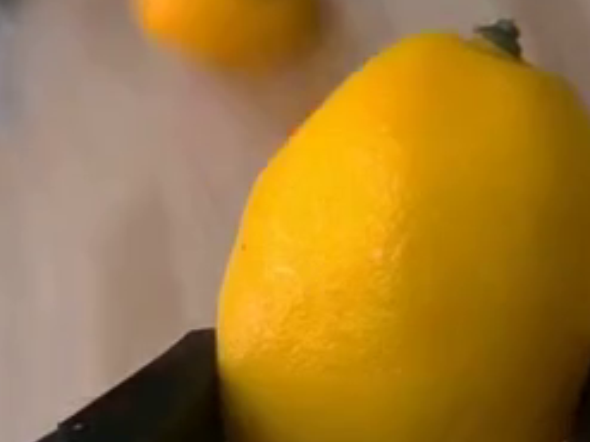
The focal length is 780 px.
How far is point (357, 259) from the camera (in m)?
0.082
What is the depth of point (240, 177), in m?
0.374
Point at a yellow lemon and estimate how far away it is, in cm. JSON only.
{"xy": [416, 292], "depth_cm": 8.0}
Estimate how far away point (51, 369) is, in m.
0.381
